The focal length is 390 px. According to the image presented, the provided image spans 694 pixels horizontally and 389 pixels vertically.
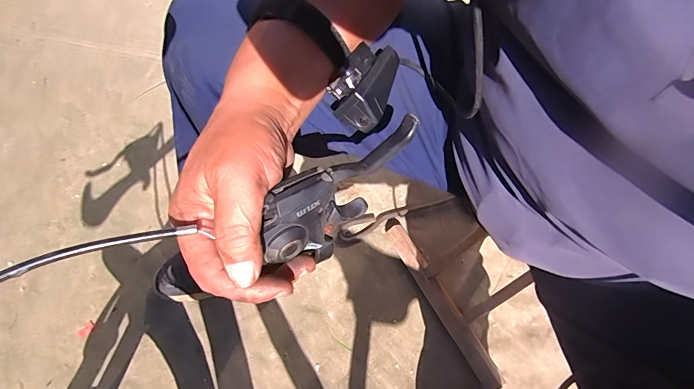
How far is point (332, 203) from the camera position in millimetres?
253

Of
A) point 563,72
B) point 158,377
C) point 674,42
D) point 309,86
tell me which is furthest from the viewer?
point 158,377

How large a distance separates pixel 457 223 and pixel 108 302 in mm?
665

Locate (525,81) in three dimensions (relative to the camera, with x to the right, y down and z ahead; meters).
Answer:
(0.100, -0.064, 0.218)

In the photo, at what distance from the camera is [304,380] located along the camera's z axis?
0.63 metres

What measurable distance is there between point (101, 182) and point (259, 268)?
2.467ft

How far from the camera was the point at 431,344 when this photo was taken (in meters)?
0.66

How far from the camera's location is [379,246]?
75.3 cm

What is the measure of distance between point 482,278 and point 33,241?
839 mm

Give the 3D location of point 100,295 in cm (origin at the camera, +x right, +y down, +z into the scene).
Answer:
(-43.1, 17.7, 67.2)

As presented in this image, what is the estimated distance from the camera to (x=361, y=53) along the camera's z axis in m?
0.28

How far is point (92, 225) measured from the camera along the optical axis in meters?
0.74

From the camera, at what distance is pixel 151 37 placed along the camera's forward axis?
3.548ft

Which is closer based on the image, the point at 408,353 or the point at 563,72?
the point at 563,72

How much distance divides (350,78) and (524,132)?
0.406 feet

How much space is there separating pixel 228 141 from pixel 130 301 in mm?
595

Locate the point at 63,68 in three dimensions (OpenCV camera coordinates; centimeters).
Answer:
(-74.0, -33.0, 100.5)

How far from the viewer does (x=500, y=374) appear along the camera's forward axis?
649 millimetres

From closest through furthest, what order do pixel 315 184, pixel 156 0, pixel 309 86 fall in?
pixel 315 184 < pixel 309 86 < pixel 156 0

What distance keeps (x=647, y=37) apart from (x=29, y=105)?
119.4 cm

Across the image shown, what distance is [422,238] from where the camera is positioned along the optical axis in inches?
30.57

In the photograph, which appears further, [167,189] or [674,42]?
[167,189]

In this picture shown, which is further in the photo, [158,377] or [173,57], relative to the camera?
[158,377]
